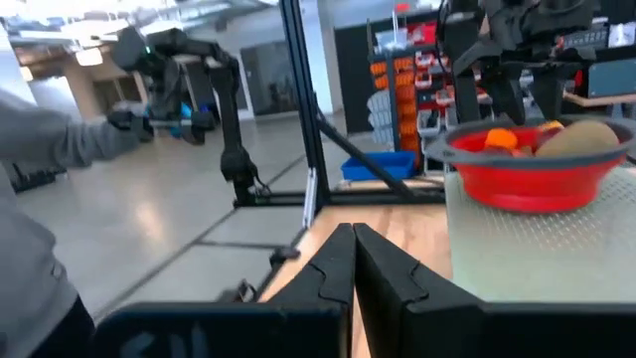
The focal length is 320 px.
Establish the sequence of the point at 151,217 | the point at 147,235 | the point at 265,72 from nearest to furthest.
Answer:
1. the point at 147,235
2. the point at 151,217
3. the point at 265,72

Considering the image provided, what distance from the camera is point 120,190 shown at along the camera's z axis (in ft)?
14.545

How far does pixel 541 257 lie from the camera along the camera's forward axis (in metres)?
0.289

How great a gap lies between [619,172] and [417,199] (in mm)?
387

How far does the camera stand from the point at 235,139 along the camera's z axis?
0.879m

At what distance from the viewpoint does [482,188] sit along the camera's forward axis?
0.373 m

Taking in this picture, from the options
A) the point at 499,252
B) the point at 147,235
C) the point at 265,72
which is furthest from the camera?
the point at 265,72

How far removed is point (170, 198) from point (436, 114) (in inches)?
119.58

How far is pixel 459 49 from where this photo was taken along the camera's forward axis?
68.4cm

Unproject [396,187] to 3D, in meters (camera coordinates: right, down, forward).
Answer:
(0.186, 0.015, 0.781)

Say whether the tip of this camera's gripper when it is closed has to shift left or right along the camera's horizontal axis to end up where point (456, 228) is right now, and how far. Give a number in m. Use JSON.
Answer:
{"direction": "right", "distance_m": 0.144}

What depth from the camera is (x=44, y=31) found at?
15.308ft

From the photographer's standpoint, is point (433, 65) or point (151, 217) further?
point (151, 217)

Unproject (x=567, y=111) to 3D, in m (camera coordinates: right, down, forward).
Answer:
(1.540, -0.428, 1.965)

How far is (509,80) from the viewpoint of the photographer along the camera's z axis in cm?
40.3

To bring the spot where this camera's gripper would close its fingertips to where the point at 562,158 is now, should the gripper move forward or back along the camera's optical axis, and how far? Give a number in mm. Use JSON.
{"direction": "forward", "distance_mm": 186}

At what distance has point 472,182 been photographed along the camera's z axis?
1.261ft

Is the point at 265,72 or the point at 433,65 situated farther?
the point at 265,72

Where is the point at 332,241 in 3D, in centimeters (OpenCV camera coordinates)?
(0.4, 1.7, 8.9)

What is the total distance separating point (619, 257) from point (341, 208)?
59.1 centimetres

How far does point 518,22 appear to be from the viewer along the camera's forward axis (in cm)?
40.5

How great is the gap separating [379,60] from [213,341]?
9.333ft

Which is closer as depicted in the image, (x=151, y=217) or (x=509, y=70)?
(x=509, y=70)

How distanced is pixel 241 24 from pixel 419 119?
12.977 feet

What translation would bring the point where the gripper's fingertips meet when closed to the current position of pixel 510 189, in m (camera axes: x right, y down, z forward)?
(0.196, -0.009, 0.235)

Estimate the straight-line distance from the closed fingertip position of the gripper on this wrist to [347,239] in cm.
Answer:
1.9

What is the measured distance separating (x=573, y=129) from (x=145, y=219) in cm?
361.9
